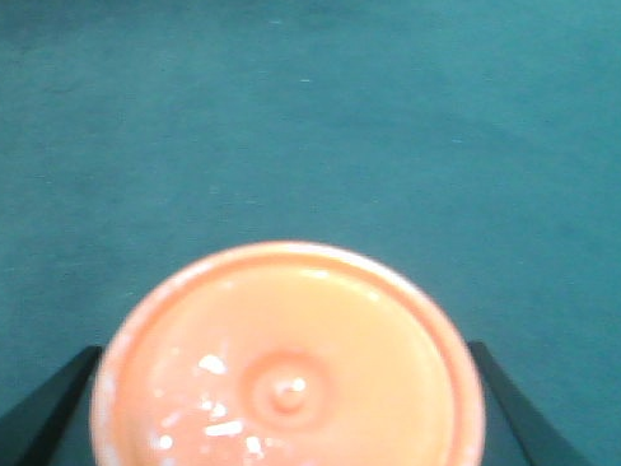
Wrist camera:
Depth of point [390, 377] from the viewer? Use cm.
Around 9.3 cm

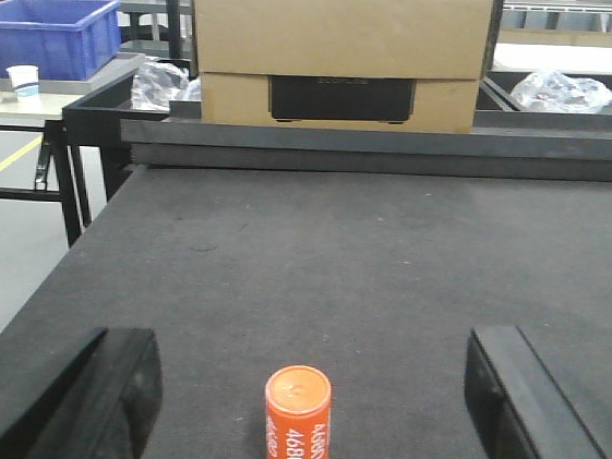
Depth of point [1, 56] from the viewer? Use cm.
Around 136.7 cm

